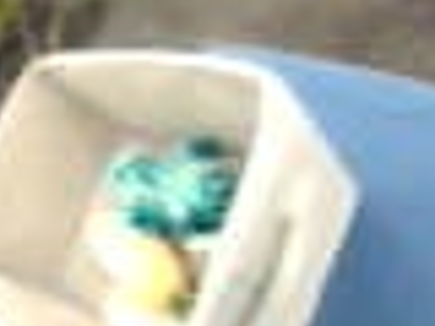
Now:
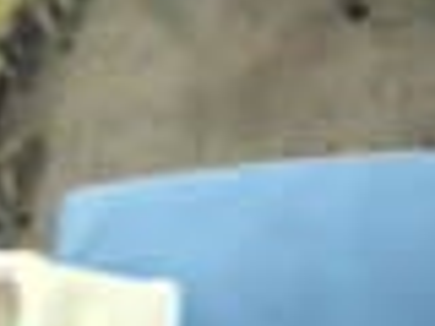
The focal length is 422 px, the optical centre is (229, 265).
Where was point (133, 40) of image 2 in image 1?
out of view
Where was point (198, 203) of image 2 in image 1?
[409, 117]
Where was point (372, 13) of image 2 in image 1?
out of view
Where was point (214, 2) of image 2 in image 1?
out of view
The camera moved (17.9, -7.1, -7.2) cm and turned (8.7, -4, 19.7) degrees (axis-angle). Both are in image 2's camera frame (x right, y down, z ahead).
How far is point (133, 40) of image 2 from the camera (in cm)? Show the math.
Match in image 1: out of view, so can't triangulate
Depth by eye ≈ 188.0 cm
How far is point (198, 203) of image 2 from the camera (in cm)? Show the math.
Match in image 1: (409, 117)
Lens distortion: too large to triangulate
Depth by eye ≈ 44.6 cm
